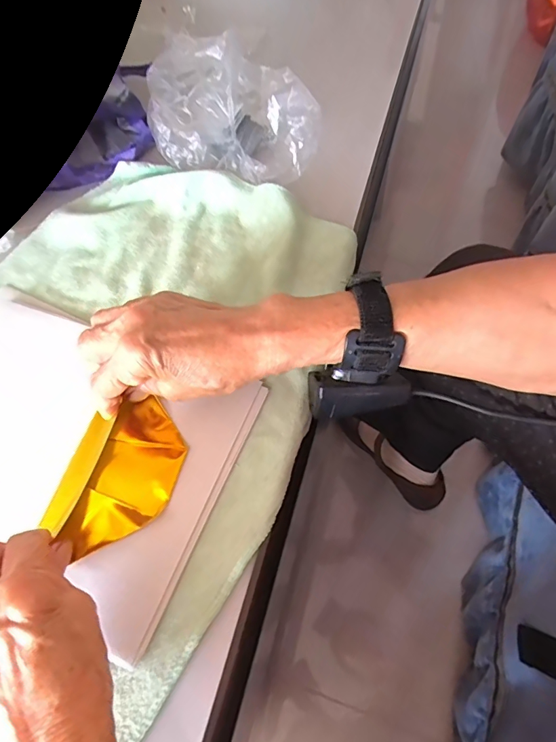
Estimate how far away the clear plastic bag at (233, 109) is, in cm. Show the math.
Endpoints: (147, 109), (320, 109)
True span ≈ 17.7 cm
Span in pixels = 320 - 147 = 173 px
Focal length ≈ 450 px
Depth = focal length × true span / span in pixels = 450 × 17.7 / 173 = 46.0 cm
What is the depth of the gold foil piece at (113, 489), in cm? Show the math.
Endpoints: (155, 398), (73, 562)
True span ≈ 12.6 cm
Span in pixels = √((155 - 73)² + (562 - 398)²) = 183 px
Depth = focal length × true span / span in pixels = 450 × 12.6 / 183 = 31.0 cm
